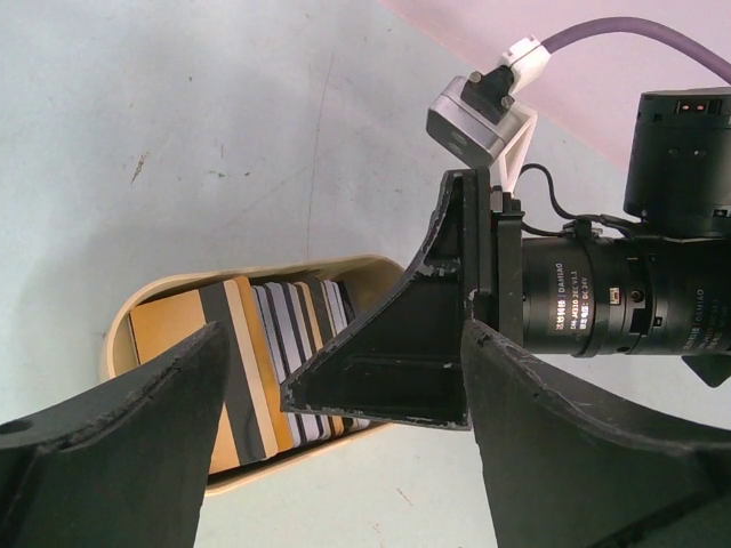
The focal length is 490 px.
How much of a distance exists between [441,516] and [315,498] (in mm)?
97

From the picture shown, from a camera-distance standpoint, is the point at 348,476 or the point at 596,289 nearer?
the point at 596,289

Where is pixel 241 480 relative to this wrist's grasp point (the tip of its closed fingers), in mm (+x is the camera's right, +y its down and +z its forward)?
(-50, 76, 73)

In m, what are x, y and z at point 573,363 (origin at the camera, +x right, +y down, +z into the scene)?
(0.194, 0.084, 0.463)

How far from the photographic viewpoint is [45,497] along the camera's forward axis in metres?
0.059

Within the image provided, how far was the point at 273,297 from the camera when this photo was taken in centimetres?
26.8

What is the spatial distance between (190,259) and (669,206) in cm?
24.0

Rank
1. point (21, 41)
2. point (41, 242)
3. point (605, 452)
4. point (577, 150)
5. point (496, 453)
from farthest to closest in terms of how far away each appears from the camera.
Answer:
1. point (577, 150)
2. point (21, 41)
3. point (41, 242)
4. point (496, 453)
5. point (605, 452)

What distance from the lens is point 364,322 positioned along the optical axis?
19.9 centimetres

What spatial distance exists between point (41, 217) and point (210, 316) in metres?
0.104

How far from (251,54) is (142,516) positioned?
0.344 meters

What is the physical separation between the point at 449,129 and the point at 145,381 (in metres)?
0.187

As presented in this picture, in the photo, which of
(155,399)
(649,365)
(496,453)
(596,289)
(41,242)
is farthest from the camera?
(649,365)

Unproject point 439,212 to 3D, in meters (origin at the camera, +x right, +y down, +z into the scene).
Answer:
(0.028, -0.024, 0.192)

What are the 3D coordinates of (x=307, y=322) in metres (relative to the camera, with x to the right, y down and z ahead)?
(-0.033, 0.027, 0.276)

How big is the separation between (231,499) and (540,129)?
0.500m

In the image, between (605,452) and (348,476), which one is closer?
(605,452)

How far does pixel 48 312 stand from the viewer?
23.4 centimetres

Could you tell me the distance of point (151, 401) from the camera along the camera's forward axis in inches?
3.54

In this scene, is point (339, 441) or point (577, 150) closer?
point (339, 441)

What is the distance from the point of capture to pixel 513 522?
0.344ft

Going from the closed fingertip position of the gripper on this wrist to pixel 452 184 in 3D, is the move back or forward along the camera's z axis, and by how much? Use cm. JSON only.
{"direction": "forward", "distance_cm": 4.0}

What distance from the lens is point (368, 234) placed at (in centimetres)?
36.8

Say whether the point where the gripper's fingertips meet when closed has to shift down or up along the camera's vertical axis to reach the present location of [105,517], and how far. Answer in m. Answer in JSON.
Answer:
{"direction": "down", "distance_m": 0.019}

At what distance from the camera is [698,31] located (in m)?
0.476

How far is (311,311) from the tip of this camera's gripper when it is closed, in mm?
133

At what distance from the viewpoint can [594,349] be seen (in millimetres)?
192
